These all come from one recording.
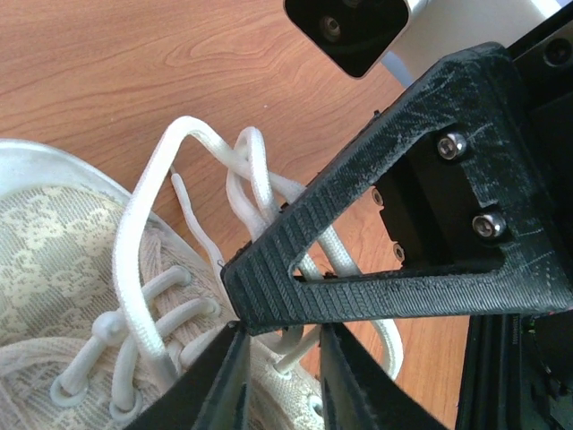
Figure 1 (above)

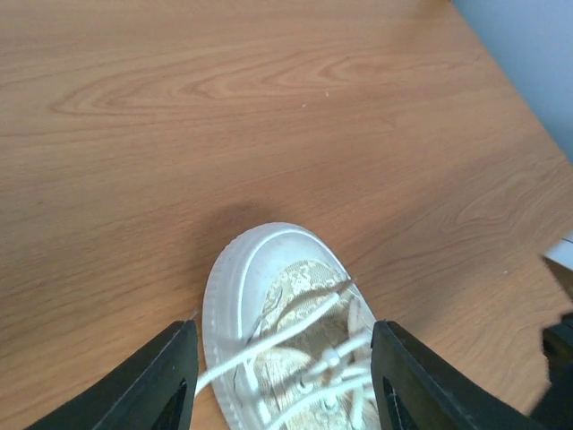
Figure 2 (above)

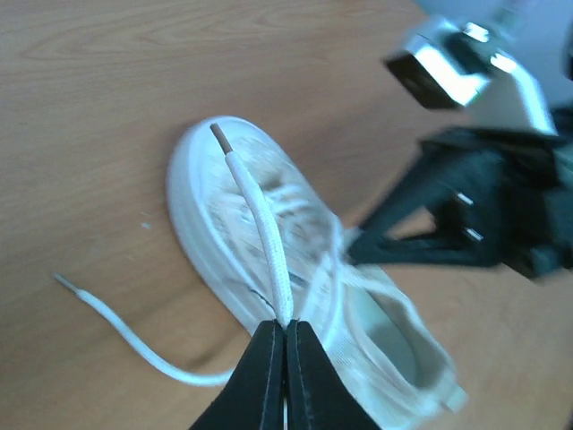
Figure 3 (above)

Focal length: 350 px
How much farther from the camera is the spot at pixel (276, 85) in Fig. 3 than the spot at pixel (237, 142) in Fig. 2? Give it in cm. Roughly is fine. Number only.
9
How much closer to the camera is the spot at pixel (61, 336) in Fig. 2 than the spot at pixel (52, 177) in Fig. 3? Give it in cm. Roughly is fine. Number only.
6
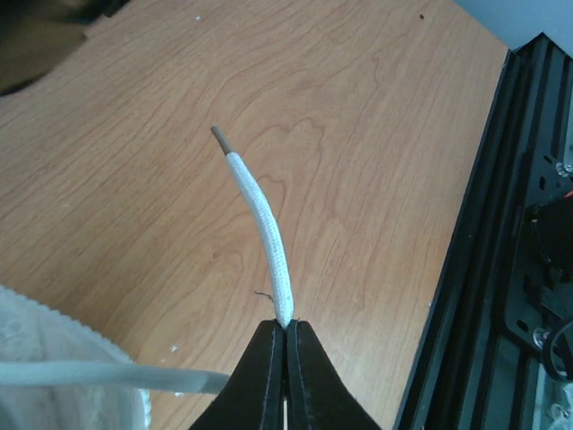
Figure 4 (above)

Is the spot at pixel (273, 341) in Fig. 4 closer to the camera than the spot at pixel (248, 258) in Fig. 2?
yep
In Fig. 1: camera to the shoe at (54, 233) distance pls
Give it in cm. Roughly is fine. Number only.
12
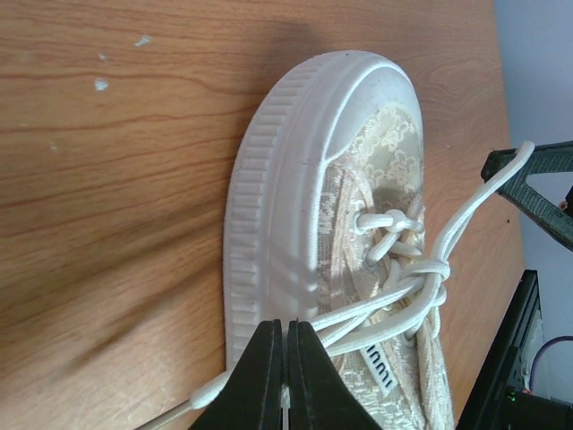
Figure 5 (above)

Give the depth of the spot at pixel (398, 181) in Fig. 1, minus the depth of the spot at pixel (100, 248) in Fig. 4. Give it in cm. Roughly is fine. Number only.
-7
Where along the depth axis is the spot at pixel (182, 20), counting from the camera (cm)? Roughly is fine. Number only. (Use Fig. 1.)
28
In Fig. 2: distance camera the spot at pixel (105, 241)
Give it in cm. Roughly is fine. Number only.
21
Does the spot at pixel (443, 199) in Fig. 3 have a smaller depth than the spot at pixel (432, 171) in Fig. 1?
nope
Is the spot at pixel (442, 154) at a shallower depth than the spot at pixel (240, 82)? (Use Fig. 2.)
nope
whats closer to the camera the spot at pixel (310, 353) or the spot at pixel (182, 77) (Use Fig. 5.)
spot at pixel (310, 353)
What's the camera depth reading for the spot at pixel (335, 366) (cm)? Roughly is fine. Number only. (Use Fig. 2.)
18
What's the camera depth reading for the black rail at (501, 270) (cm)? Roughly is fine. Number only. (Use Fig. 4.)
27
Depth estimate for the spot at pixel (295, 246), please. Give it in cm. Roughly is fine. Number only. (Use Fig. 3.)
22
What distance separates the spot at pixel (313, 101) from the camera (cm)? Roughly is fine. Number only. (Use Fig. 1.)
33
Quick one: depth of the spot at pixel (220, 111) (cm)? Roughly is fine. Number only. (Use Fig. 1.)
26
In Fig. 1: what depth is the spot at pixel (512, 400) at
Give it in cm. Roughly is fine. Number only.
27
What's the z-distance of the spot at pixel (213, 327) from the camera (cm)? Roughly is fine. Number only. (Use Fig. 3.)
23
